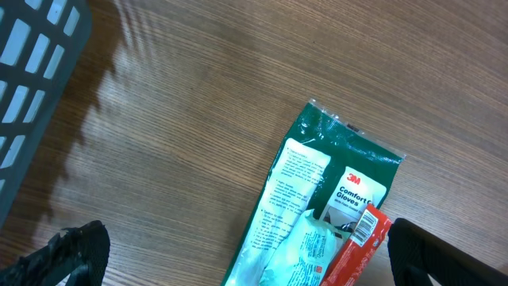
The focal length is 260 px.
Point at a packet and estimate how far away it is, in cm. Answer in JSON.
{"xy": [348, 265], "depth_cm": 23.6}
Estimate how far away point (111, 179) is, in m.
0.25
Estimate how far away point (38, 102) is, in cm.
20.7
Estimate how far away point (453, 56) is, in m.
0.31
